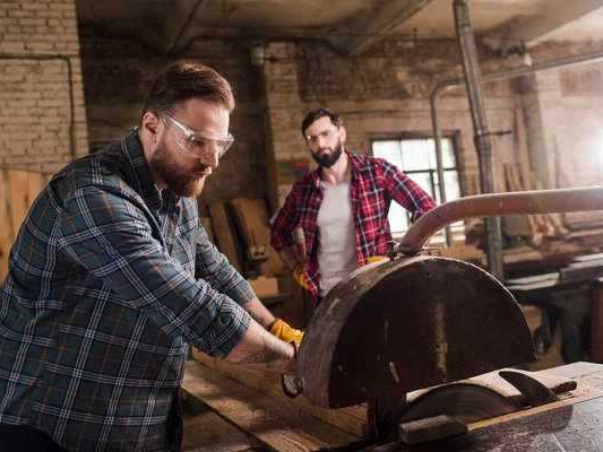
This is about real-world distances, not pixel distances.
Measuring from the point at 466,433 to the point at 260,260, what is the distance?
14.9 feet

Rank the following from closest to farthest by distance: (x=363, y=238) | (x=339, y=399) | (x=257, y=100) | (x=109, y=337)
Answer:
1. (x=339, y=399)
2. (x=109, y=337)
3. (x=363, y=238)
4. (x=257, y=100)

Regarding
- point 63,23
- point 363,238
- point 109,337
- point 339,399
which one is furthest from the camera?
point 63,23

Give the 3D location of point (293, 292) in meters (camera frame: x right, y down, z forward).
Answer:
(-0.10, 0.85, 7.42)

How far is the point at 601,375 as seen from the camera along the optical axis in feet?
7.07

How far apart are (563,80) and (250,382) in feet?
31.5

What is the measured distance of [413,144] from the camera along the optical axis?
9.38 m

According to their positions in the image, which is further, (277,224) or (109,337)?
(277,224)

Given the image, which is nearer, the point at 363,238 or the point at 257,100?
the point at 363,238

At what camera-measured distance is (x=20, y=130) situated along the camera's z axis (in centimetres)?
572

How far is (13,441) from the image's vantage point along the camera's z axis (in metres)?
1.62

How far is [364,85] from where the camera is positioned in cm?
911

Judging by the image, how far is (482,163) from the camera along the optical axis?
6616 mm

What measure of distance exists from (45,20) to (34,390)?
5.24 m

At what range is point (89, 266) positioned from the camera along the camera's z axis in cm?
153

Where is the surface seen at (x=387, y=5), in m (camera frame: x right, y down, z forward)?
(1.16, -2.98, 7.79)

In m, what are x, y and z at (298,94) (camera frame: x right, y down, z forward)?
(-0.05, -1.89, 8.30)

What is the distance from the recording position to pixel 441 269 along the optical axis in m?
1.49

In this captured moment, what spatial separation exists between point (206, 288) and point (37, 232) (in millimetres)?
515

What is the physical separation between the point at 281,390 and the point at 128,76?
22.8 feet

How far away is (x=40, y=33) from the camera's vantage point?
19.0 ft

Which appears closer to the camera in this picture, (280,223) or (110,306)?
(110,306)

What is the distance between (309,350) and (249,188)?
7127 mm
